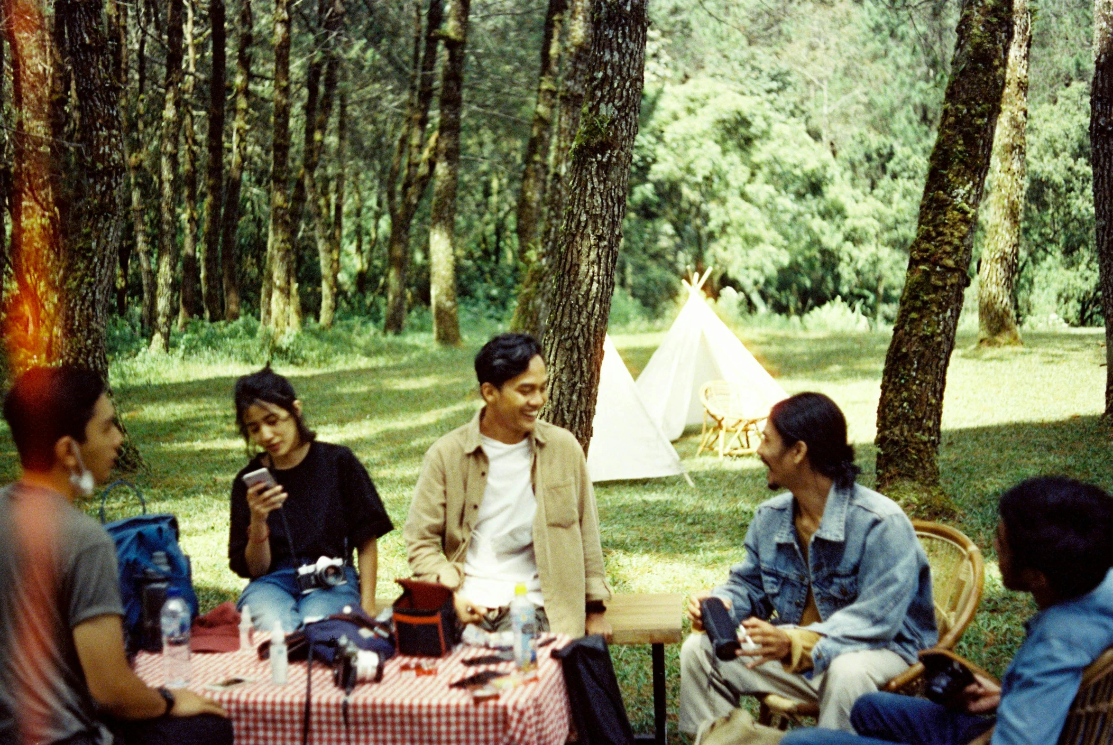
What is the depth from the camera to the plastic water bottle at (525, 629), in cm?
368.8
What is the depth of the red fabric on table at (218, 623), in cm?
400.4
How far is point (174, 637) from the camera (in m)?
3.668
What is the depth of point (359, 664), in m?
3.492
